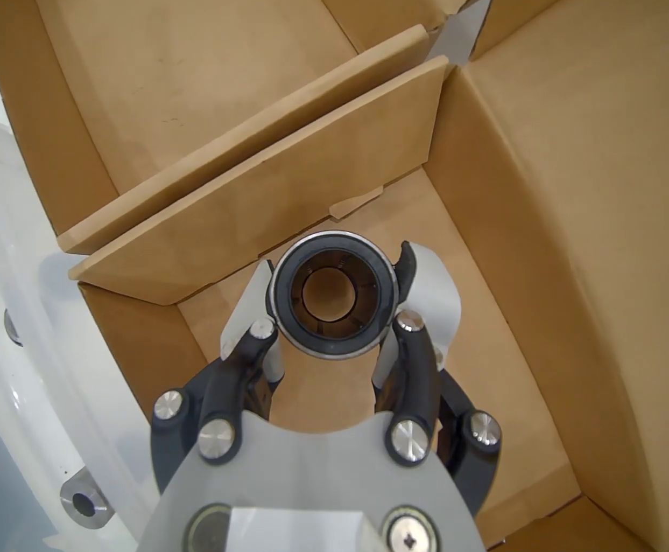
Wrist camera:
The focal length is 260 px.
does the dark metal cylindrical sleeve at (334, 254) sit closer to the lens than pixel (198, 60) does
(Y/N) Y
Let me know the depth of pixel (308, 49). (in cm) 16.3
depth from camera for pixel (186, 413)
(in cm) 6.8
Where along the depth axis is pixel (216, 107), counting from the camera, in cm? 16.8
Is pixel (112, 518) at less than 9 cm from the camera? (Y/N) N
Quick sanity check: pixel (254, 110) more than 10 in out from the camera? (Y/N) N
